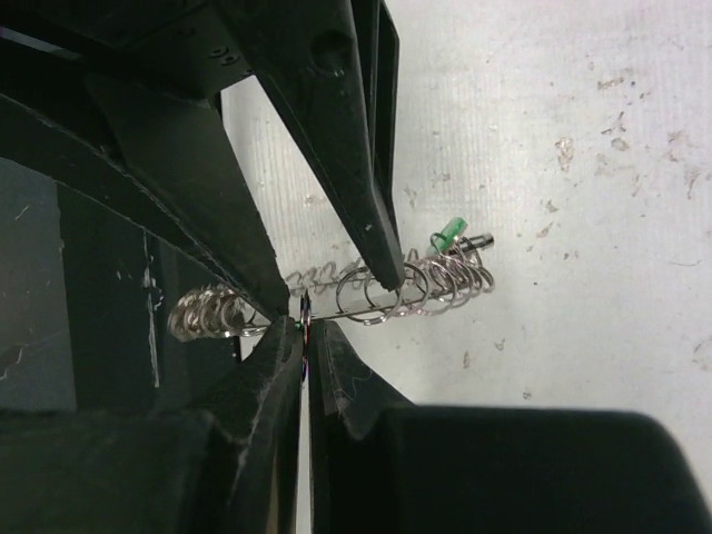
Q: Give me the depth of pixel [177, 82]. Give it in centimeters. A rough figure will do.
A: Somewhere near 13 centimeters.
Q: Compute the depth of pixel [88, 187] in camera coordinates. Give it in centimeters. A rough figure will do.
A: Looks like 11 centimeters.
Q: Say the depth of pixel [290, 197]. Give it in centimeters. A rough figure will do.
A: Approximately 34 centimeters.
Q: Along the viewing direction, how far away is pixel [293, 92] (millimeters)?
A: It's roughly 98 millimeters from the lens.
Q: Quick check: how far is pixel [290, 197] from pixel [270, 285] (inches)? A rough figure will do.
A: Around 8 inches, point to point.
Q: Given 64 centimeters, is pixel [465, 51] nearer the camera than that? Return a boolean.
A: True
